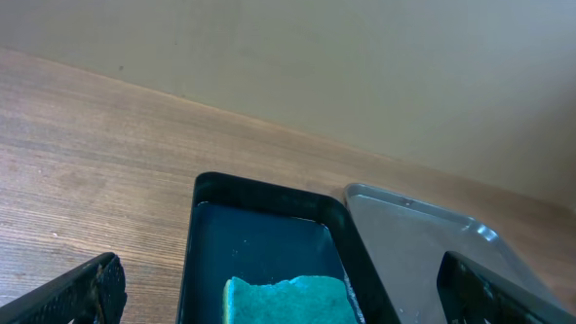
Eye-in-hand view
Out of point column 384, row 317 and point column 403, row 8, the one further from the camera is point column 403, row 8.
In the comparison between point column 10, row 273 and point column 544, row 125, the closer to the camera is point column 10, row 273.
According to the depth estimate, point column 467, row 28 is 576 millimetres from the camera.
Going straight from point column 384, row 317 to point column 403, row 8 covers 491 millimetres.
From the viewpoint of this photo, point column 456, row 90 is 647 millimetres away.
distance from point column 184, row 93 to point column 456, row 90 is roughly 539 millimetres
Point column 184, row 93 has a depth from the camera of 576 millimetres.
